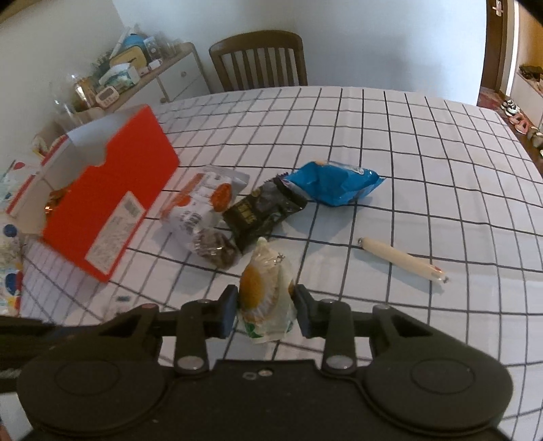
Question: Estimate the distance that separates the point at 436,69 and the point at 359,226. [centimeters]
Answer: 100.1 cm

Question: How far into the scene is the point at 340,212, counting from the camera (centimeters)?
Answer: 23.5 cm

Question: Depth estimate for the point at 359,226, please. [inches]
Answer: 8.7 in

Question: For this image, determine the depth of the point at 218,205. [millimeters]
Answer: 249 mm

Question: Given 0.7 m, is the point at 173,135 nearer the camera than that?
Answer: Yep

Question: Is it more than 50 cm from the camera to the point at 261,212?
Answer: Nope

